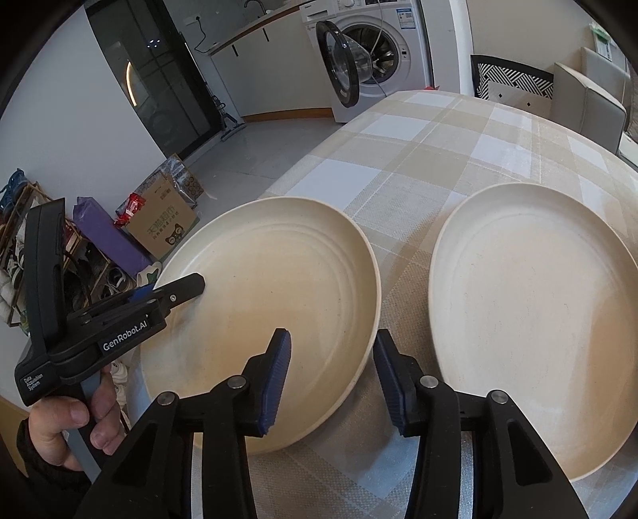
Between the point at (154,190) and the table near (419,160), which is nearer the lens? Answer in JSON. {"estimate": "table near (419,160)"}
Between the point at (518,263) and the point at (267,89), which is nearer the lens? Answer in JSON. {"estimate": "point at (518,263)"}
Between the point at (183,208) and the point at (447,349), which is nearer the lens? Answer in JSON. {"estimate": "point at (447,349)"}
